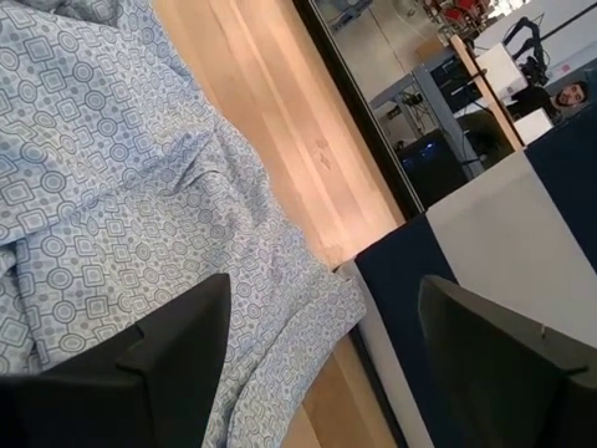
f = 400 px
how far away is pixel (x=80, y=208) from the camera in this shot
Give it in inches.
5.7
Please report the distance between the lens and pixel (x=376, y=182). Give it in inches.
18.5
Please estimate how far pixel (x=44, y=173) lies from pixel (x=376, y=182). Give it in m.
0.384
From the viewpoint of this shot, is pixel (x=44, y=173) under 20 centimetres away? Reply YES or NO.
YES
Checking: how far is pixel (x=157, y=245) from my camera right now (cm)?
17.3
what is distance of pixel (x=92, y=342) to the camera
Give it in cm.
13.0
